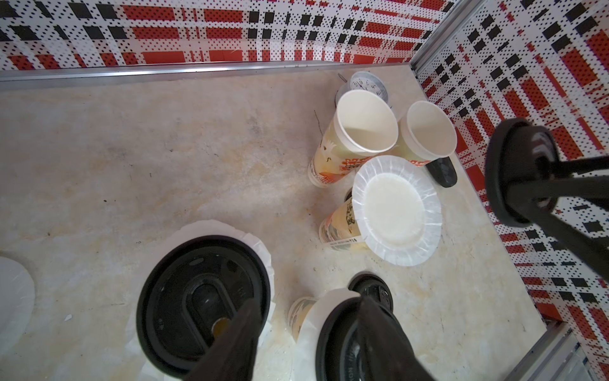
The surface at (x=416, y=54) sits 0.653 metres from the camera.
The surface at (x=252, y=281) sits 0.159 metres from the camera.
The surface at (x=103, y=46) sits 0.364 metres from the camera.
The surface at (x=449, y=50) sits 0.605 metres from the camera.
